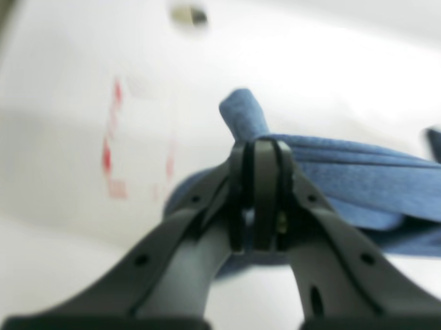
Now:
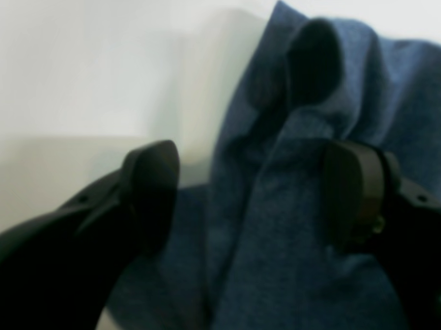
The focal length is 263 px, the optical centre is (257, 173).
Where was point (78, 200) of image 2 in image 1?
on the gripper
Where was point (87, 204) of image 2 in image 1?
on the gripper
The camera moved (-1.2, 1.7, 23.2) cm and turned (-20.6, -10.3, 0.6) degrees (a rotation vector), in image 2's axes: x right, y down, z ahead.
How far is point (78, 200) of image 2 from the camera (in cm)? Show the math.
Match in image 1: it moves with the camera, so can't triangulate
Depth by eye ≈ 7.4 cm
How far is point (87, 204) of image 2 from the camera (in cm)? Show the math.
Match in image 1: it moves with the camera, so can't triangulate
Depth by eye ≈ 7.1 cm
